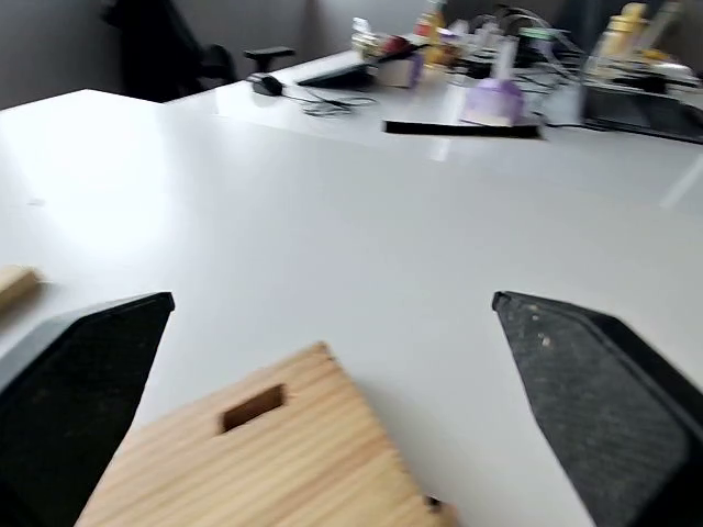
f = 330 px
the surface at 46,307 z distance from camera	0.250 meters
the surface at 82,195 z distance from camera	0.373 meters
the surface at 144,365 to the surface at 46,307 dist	0.239 meters
